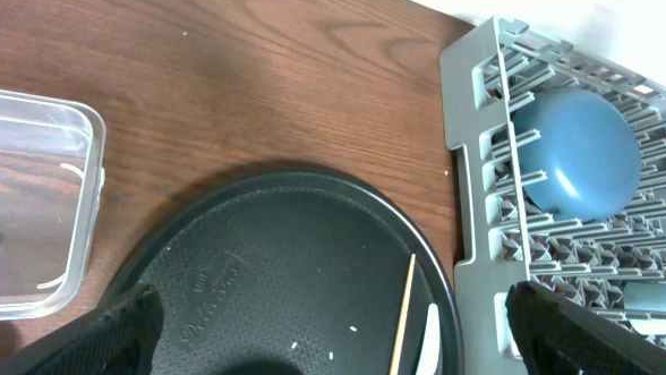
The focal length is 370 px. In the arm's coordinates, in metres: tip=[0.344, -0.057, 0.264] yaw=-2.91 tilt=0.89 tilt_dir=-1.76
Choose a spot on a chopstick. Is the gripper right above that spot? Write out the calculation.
Chopstick: at (410, 269)
Where the gripper would land: (198, 297)
Error right in the picture ≈ 0.227 m
Error up in the picture ≈ 0.033 m
Picture right, in the arm's axes = (cos(yaw), sin(yaw)) = (cos(-2.91), sin(-2.91)) = (-0.973, -0.230)
Picture up, in the arm's axes = (-sin(yaw), cos(yaw)) = (0.230, -0.973)
Move = error right × picture right + error up × picture up = 0.227 × (-0.973, -0.230) + 0.033 × (0.230, -0.973) = (-0.213, -0.084) m
Target = tip + move = (0.344, -0.057) + (-0.213, -0.084) = (0.131, -0.141) m
Length of the move = √((-0.213)² + (-0.084)²) = 0.229 m
Lined up (within 0.02 m)? 0.229 ≥ 0.02, so no
